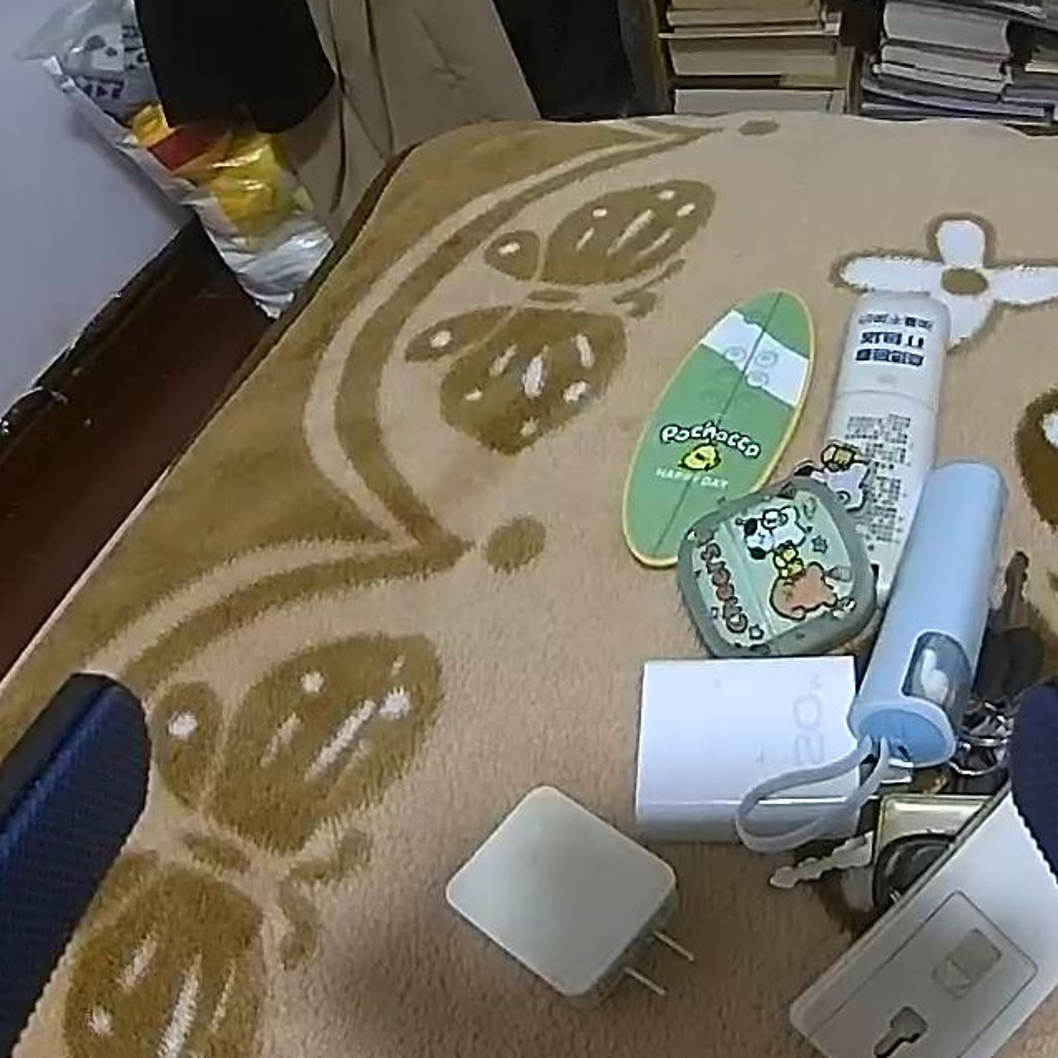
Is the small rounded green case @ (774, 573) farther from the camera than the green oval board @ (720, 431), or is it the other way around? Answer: the green oval board
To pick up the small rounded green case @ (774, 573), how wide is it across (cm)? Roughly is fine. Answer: 6 cm
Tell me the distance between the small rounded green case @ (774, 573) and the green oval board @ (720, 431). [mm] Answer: 86 mm
